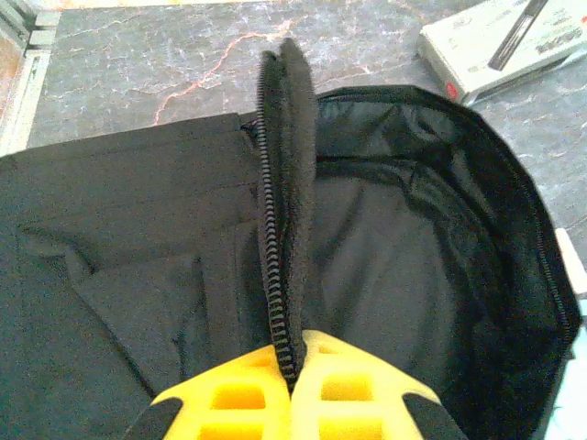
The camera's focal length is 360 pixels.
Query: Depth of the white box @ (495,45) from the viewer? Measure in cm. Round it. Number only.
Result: 34
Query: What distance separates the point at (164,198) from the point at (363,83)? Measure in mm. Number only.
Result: 236
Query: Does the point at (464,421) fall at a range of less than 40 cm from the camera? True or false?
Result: true
